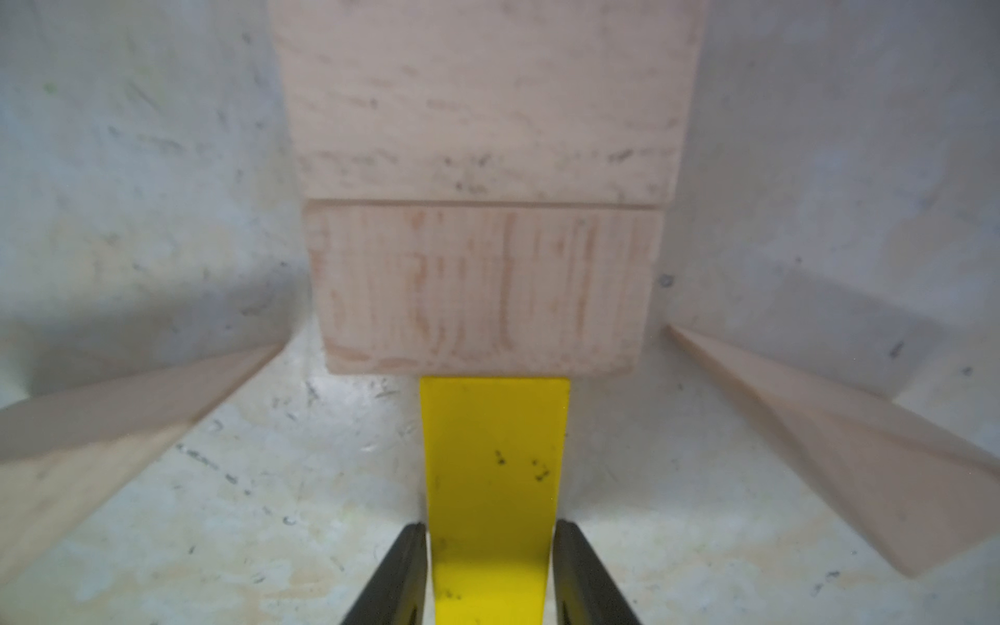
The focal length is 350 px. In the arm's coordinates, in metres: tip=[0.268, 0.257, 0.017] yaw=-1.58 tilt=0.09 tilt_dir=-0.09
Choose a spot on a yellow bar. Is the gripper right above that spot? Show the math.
Yellow bar: pixel (495, 422)
Spot straight below the gripper: (496, 520)
Error right in the picture ≈ -0.001 m
Error up in the picture ≈ 0.039 m
Picture right, in the arm's axes = (cos(yaw), sin(yaw)) = (cos(-1.58), sin(-1.58)) = (-0.009, -1.000)
Picture up, in the arm's axes = (-sin(yaw), cos(yaw)) = (1.000, -0.009)
Move = error right * picture right + error up * picture up = -0.001 * (-0.009, -1.000) + 0.039 * (1.000, -0.009) = (0.039, 0.001) m
Target = tip + move = (0.268, 0.257) + (0.039, 0.001) = (0.307, 0.258) m
Length of the move = sqrt(0.039^2 + 0.001^2) = 0.039 m
Lined up (within 0.02 m)? 0.039 >= 0.02, so no
